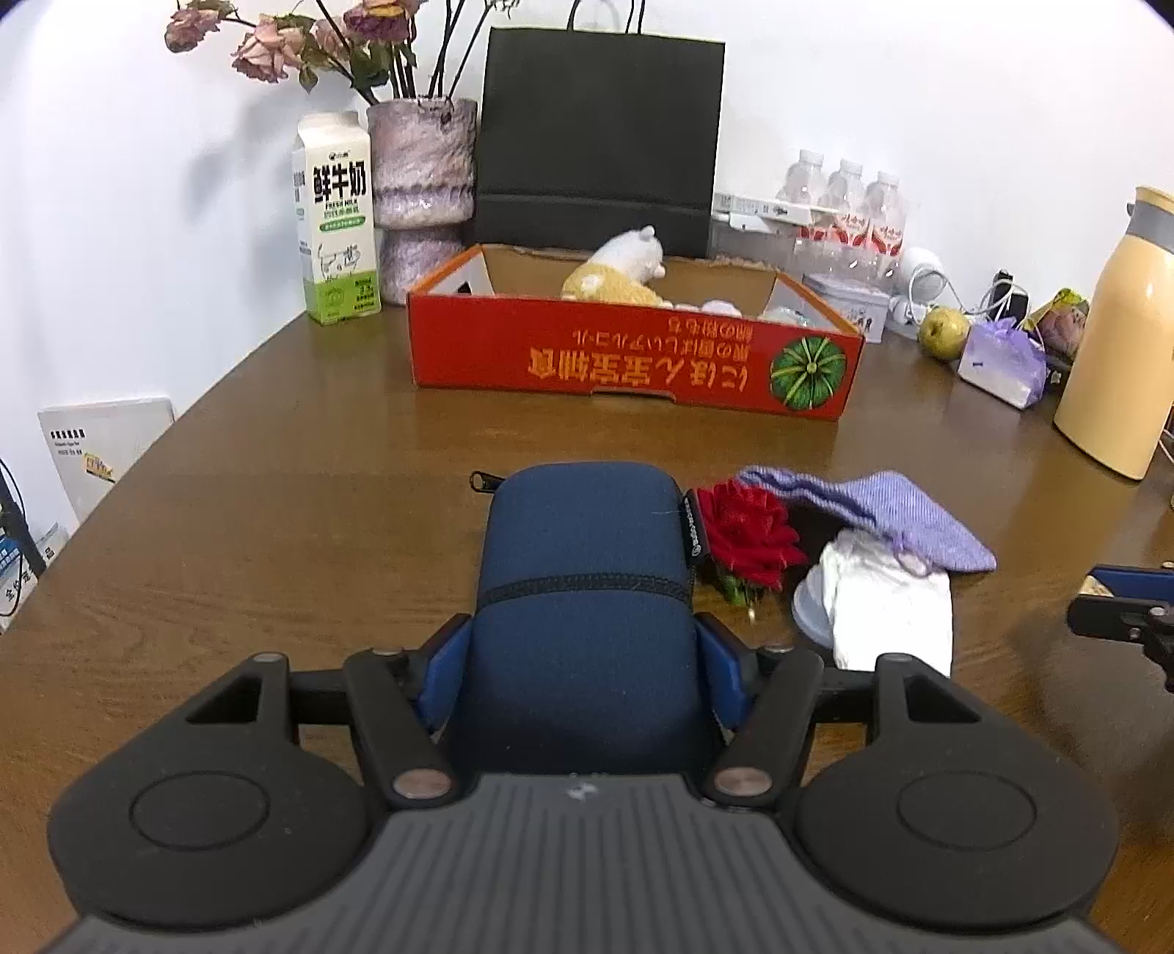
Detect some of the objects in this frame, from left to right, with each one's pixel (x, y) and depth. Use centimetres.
milk carton: [332, 152], 43.3 cm
stone flower vase: [423, 160], 47.5 cm
red cardboard box: [495, 317], 35.3 cm
black paper bag: [586, 139], 48.9 cm
plush toy: [618, 272], 47.2 cm
red rose: [748, 532], 21.9 cm
clear plastic bottle: [805, 182], 58.9 cm
clear plastic bottle: [842, 246], 60.9 cm
clear plastic bottle: [887, 210], 59.3 cm
purple cloth: [888, 505], 28.3 cm
yellow pear: [943, 335], 54.8 cm

